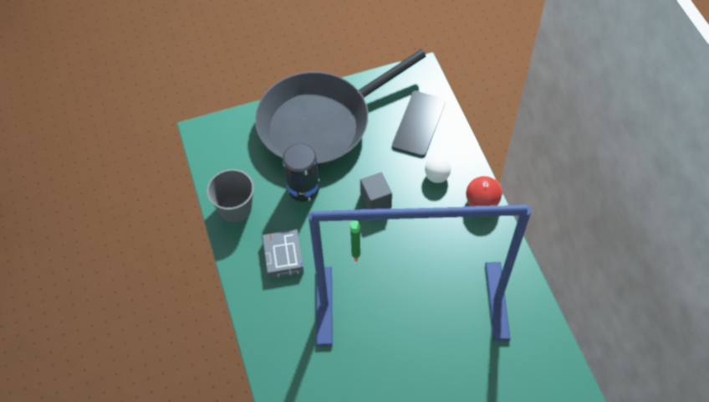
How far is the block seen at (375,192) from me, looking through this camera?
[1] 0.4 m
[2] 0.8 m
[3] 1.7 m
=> 3
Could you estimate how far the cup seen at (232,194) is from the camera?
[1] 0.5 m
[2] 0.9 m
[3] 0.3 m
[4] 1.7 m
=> 4
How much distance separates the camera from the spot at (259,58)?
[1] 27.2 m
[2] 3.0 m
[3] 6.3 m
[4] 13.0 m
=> 2
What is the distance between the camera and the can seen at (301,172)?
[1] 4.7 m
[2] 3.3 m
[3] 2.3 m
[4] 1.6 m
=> 4
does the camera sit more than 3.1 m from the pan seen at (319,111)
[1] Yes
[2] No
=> 2
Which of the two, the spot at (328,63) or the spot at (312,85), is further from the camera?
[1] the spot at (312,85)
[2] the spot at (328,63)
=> 2
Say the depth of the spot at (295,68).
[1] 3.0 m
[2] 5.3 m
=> 1
